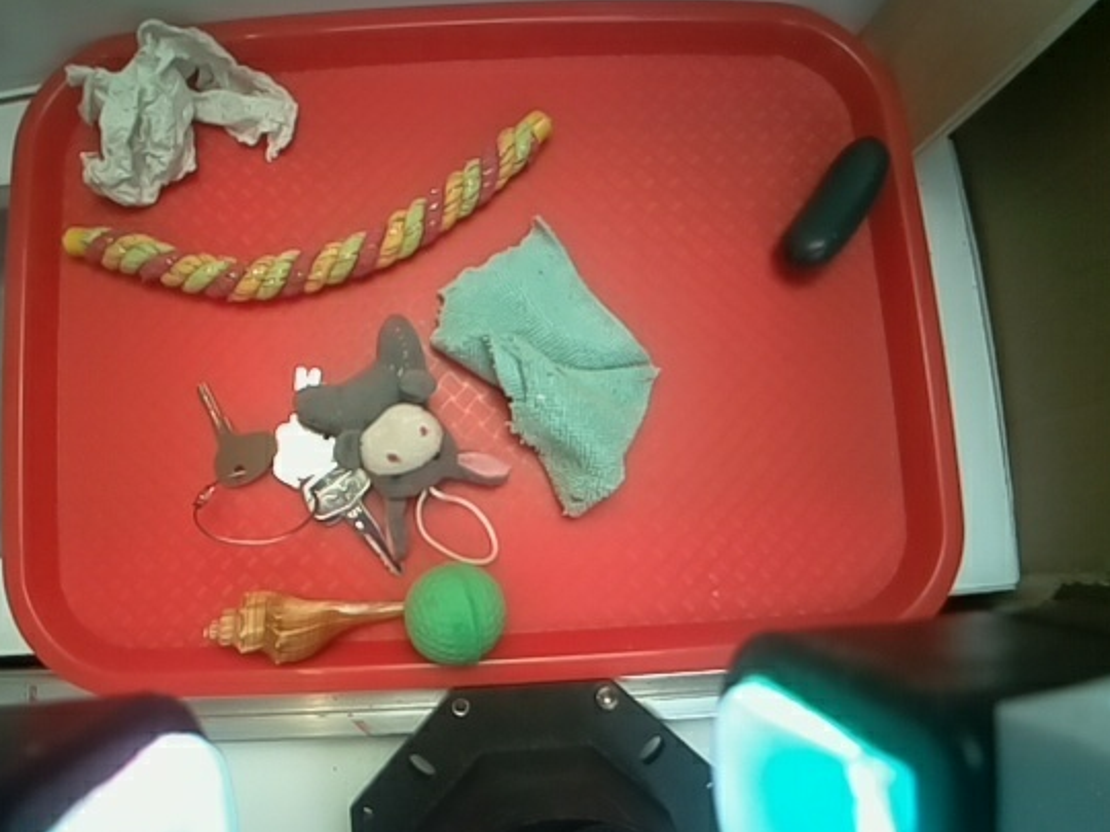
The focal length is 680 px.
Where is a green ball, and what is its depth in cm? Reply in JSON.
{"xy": [457, 615], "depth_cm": 26.8}
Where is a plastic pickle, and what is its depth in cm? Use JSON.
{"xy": [835, 206], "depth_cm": 29.1}
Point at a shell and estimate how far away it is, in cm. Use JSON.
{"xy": [278, 627], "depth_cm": 27.7}
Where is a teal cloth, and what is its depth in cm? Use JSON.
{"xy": [553, 372], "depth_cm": 29.1}
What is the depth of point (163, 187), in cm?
31.1
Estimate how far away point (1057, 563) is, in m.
0.278
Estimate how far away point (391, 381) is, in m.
0.283
